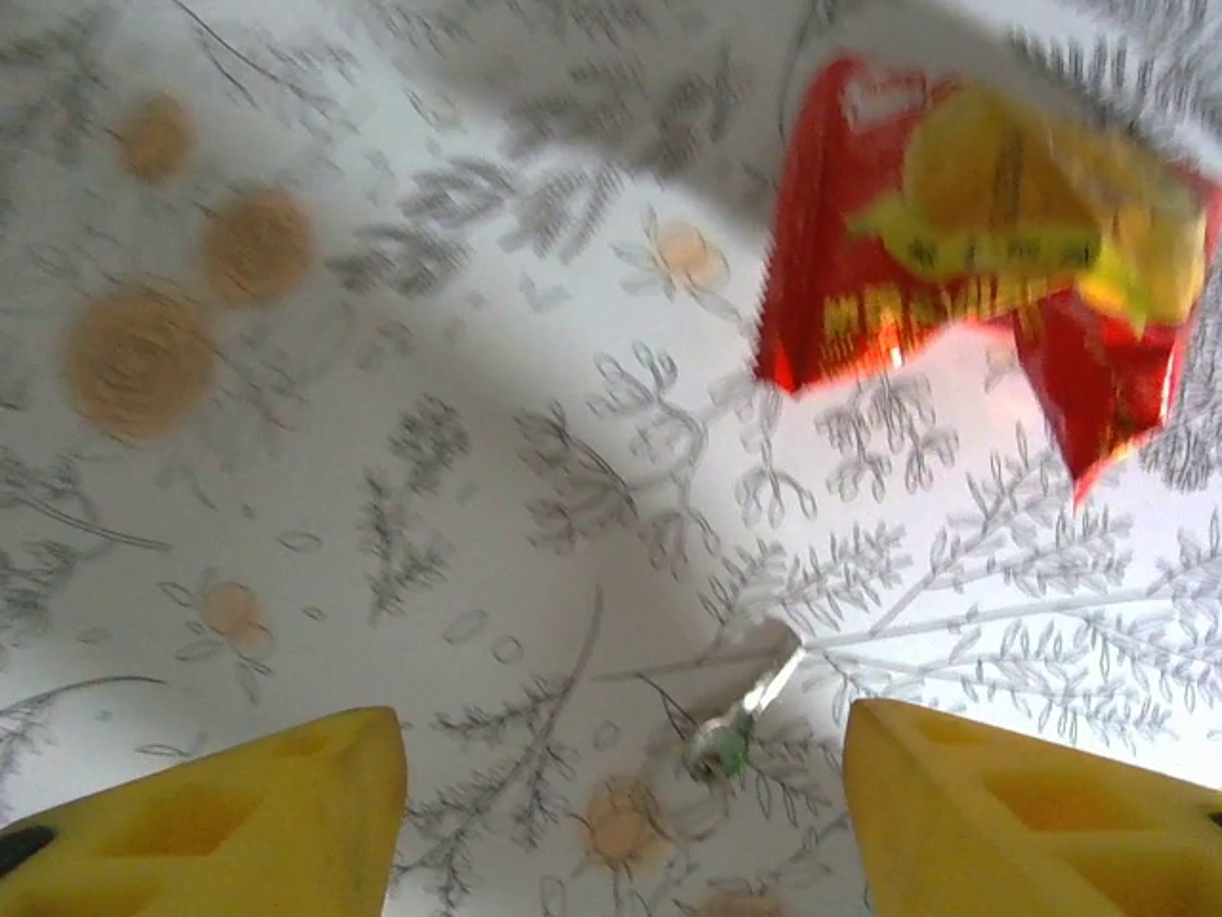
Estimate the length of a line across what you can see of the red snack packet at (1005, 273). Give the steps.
Real size ≈ 7.7 cm
Edges: (777, 204), (1186, 329)
Size in the image = √((1186 - 777)² + (329 - 204)²) = 428 px
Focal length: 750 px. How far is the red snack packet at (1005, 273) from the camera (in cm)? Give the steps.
Depth = focal length · real size / size in the image = 750 · 7.7 / 428 = 13.5 cm
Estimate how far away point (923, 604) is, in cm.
16.9
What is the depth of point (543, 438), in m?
0.176
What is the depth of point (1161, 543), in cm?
16.5
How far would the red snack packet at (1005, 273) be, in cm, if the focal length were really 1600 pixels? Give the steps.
Depth = focal length · real size / size in the image = 1600 · 7.7 / 428 = 28.8 cm
